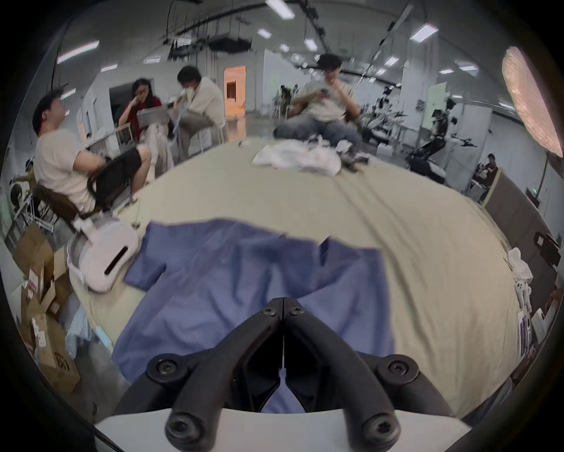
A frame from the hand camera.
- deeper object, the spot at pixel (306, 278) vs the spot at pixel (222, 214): spot at pixel (222, 214)
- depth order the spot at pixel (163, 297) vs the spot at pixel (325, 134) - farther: spot at pixel (325, 134)
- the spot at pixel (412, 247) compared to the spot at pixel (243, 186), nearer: spot at pixel (412, 247)
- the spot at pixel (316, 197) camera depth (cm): 46
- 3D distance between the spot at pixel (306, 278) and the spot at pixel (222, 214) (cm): 25
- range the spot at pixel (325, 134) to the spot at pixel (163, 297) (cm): 131
